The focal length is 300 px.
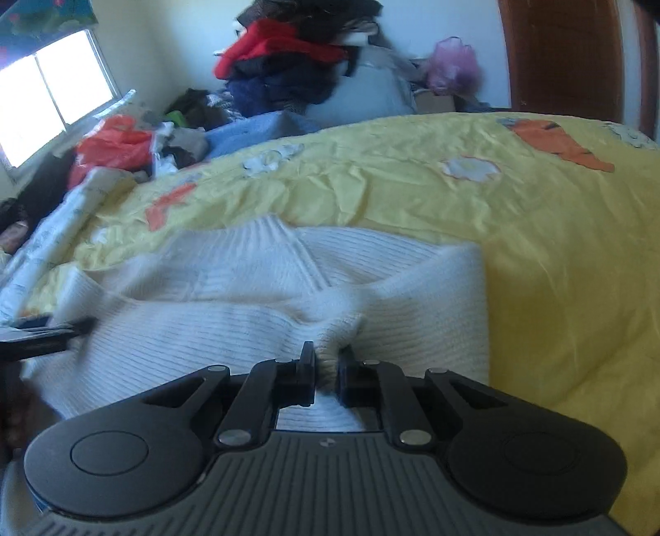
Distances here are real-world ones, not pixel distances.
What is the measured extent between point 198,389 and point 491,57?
2.12 metres

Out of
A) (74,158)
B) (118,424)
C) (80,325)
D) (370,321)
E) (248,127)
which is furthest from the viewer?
(74,158)

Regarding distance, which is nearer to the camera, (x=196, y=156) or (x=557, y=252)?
(x=557, y=252)

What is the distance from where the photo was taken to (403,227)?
0.790ft

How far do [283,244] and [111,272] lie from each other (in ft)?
0.87

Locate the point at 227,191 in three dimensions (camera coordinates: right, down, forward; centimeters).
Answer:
(-13.2, -11.4, 39.3)

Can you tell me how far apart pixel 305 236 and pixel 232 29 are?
7.724 ft

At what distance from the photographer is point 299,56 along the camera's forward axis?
118.5 centimetres

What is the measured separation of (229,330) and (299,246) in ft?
0.30

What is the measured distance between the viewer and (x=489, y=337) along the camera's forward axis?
0.15m

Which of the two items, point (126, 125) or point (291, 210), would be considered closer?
point (291, 210)

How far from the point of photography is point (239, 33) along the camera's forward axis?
1.39m

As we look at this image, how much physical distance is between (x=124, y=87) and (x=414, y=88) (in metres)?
2.19

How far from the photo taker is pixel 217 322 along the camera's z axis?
0.20 metres

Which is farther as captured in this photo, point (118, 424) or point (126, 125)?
point (126, 125)

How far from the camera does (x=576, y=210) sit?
190mm

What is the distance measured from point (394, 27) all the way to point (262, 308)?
6.638 ft

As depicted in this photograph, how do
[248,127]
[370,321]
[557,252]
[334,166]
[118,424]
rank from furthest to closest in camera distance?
1. [248,127]
2. [334,166]
3. [557,252]
4. [370,321]
5. [118,424]

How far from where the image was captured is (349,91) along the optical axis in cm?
132.5

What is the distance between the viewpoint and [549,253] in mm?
173

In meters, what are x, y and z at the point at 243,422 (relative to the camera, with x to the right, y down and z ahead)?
(-0.018, 0.032, 0.061)

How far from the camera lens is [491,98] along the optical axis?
1507 millimetres

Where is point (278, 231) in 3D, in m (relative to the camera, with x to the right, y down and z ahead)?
(-0.041, -0.040, 0.273)
